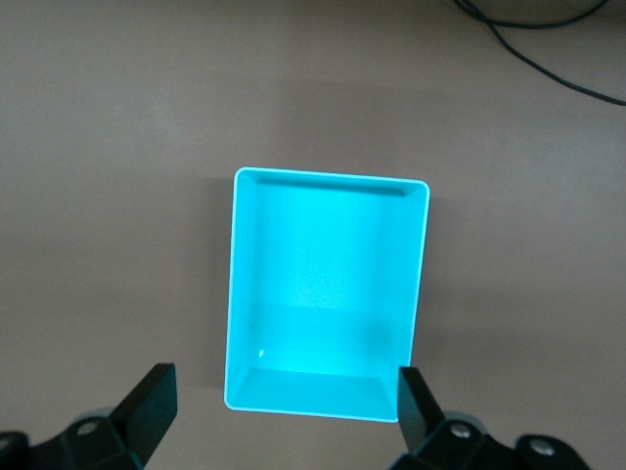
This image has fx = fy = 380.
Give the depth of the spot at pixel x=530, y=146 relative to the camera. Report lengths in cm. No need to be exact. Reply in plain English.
In this image, the depth of the spot at pixel x=530, y=146 is roughly 55 cm.
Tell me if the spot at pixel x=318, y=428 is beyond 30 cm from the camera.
Yes
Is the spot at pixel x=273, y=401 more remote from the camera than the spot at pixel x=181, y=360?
No
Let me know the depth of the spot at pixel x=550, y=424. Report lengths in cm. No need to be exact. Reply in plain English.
In this image, the depth of the spot at pixel x=550, y=424 is roughly 60 cm.
